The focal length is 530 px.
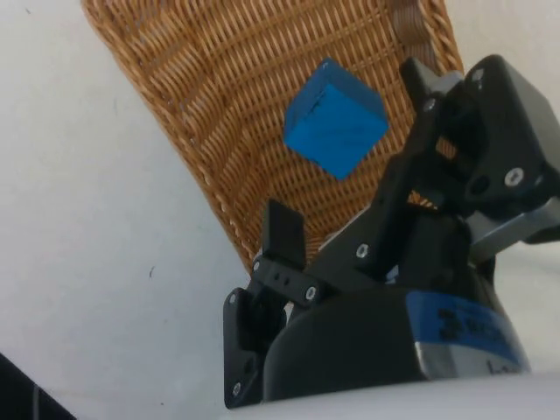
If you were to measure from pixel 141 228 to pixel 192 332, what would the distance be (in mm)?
141

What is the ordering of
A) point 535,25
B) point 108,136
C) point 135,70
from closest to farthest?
point 135,70 → point 535,25 → point 108,136

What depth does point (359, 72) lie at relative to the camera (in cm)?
37.4

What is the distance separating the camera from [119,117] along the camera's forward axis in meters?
0.421

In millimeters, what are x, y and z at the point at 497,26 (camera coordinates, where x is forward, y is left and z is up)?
(361, -145, 129)

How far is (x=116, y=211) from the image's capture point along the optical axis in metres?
0.476

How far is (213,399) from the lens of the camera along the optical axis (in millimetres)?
635

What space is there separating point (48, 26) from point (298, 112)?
0.628 ft

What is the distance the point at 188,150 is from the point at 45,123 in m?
0.143

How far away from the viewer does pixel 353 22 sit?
1.168 feet

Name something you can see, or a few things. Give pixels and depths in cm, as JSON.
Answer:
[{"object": "basket", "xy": [219, 113], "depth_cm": 38.7}, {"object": "blue cube", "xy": [335, 116], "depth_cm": 33.3}]

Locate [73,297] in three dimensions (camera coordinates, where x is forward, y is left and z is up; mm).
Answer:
(546, 212, -79)

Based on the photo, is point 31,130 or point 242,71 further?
point 31,130

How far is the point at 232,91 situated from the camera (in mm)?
387

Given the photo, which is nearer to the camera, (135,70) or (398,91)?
(135,70)

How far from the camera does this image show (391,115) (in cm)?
39.3

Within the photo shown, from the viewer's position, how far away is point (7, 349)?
0.605m

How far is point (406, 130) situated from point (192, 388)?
1.313 ft
